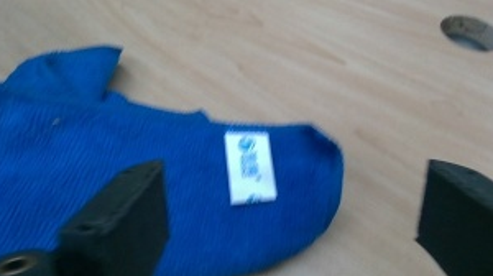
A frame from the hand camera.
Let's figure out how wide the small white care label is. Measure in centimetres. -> Something like 2.1 centimetres.
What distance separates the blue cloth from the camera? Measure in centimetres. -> I'd estimate 16.9 centimetres.
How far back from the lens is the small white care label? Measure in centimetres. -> I'd estimate 16.9 centimetres.
